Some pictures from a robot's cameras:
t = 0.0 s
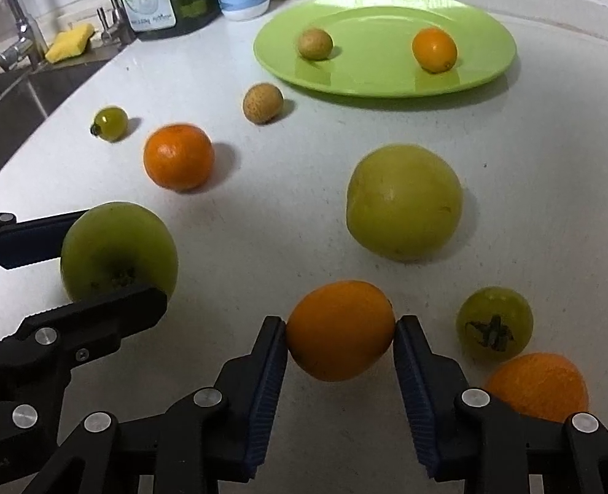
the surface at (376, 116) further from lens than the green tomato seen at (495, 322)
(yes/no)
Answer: Yes
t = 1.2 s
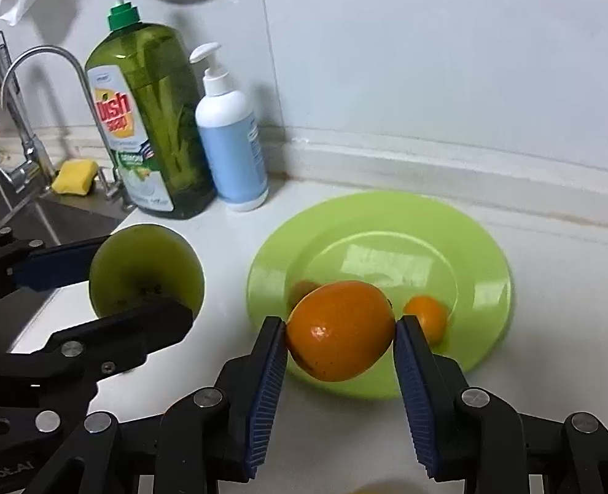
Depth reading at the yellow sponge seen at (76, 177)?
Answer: 55.2 cm
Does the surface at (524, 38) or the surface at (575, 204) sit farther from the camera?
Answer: The surface at (575, 204)
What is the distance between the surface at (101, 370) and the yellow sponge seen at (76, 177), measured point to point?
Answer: 57.6 cm
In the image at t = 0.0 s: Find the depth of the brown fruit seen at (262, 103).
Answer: 23.0 cm
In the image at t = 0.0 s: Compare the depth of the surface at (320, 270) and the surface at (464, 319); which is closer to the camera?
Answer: The surface at (464, 319)
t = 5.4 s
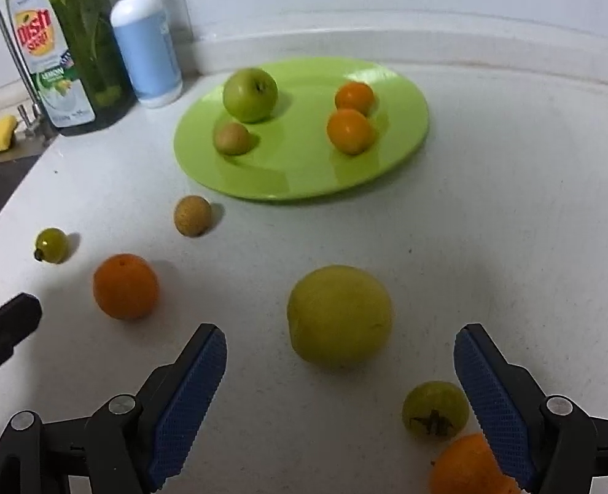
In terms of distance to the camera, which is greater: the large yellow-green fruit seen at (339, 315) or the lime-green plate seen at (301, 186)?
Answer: The lime-green plate
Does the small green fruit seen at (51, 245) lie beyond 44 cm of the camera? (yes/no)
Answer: No
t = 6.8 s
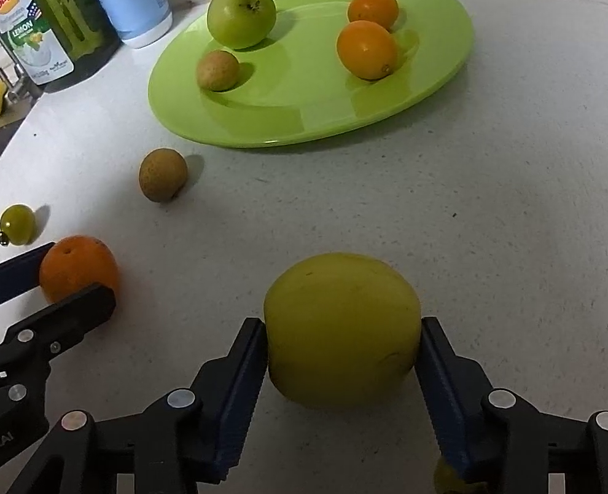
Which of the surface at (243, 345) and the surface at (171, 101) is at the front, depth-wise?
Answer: The surface at (243, 345)
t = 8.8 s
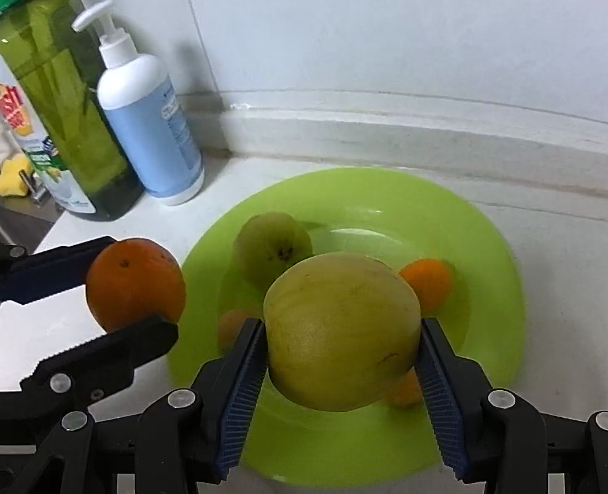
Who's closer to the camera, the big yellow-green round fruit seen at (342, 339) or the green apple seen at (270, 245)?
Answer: The big yellow-green round fruit
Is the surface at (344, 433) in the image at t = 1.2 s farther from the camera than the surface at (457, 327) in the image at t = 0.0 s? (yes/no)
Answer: Yes
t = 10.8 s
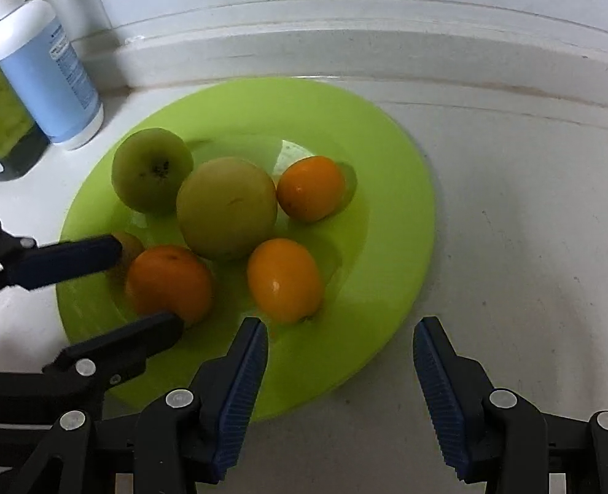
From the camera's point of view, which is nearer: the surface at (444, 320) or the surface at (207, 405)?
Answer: The surface at (207, 405)
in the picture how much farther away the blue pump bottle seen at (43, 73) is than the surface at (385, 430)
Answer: 6.4 cm
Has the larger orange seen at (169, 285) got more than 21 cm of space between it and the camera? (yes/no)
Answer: No
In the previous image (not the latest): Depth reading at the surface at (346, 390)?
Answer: 9.9 cm
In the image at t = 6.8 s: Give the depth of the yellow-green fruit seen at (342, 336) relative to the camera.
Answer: 9.7 cm
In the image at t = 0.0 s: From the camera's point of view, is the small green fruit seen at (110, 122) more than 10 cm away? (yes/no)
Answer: Yes
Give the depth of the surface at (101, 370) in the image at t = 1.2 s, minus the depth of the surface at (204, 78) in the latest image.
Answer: -19.1 cm
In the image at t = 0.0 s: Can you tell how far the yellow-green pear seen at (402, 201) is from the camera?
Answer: 13.8 cm
